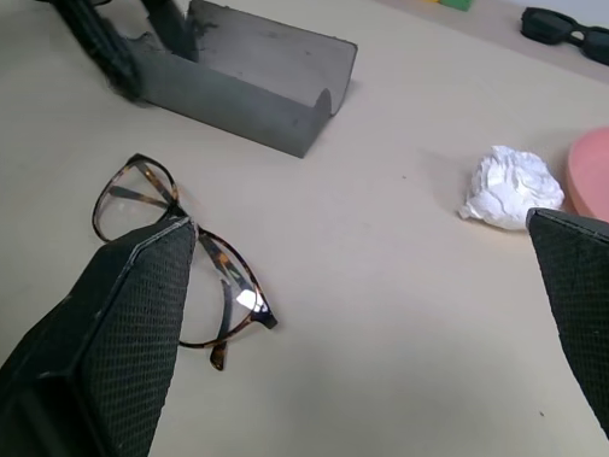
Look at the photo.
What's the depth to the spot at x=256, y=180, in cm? 29.5
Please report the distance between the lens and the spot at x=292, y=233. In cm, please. 26.6
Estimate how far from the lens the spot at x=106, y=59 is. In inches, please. 12.0
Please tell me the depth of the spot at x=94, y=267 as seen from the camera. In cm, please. 7.3
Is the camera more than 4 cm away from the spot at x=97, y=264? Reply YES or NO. YES
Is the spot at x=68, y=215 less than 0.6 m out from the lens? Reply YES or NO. YES
